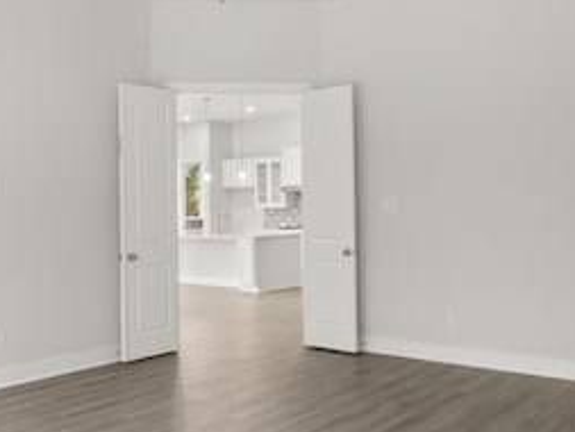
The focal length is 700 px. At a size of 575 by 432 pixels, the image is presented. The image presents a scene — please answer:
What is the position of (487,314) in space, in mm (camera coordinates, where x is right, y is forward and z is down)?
(1651, 5800, 809)

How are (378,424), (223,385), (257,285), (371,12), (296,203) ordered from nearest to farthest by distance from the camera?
(378,424) < (223,385) < (371,12) < (257,285) < (296,203)

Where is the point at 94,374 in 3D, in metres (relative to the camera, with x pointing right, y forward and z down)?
(-1.58, 5.84, 1.29)

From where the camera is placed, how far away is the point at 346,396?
16.5 feet

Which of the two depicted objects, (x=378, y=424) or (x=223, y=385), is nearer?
(x=378, y=424)

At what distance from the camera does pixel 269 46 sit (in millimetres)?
6700

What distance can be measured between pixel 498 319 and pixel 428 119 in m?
1.81

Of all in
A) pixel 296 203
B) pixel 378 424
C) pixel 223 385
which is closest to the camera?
pixel 378 424

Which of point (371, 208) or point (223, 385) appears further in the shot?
point (371, 208)

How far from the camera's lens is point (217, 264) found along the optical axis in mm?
12060

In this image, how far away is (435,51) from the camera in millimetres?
6067

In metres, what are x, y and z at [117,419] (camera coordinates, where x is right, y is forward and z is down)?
(-1.09, 4.57, 1.30)

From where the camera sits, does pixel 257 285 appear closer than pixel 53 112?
No

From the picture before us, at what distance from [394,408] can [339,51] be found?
11.4 feet

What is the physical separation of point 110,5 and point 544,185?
4.01 m

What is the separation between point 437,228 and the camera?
610 centimetres

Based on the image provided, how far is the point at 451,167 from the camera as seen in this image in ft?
19.7

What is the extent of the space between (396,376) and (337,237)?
4.90ft

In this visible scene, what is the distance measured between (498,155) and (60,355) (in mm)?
3950

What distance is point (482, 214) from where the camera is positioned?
581 cm

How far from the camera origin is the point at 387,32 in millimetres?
6361

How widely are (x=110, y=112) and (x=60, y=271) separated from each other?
1.46 meters

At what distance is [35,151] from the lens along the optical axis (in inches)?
223
